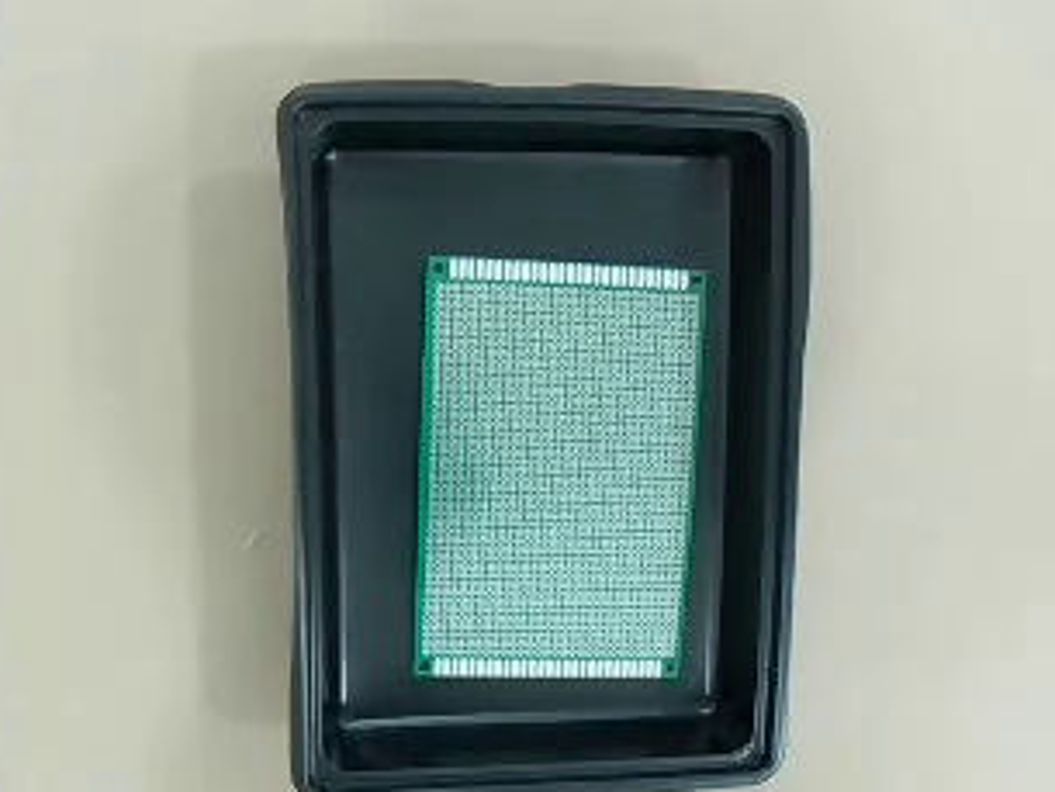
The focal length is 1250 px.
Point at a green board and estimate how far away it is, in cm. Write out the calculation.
Position in the image: (558, 361)
Edges: (550, 681), (567, 262)
Size in pixels = sqrt((567 - 550)**2 + (681 - 262)**2) = 419 px
Actual size ~ 12.0 cm
Distance = focal length * actual size / size in pixels = 1250 * 12.0 / 419 = 35.8 cm
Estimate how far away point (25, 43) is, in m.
0.319
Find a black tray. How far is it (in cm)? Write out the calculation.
Position in the image: (406, 171)
Edges: (299, 442), (797, 442)
Size in pixels = 797 - 299 = 498 px
Actual size ~ 13.2 cm
Distance = focal length * actual size / size in pixels = 1250 * 13.2 / 498 = 33.1 cm
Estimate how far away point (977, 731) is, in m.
0.374
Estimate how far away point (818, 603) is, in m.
0.362
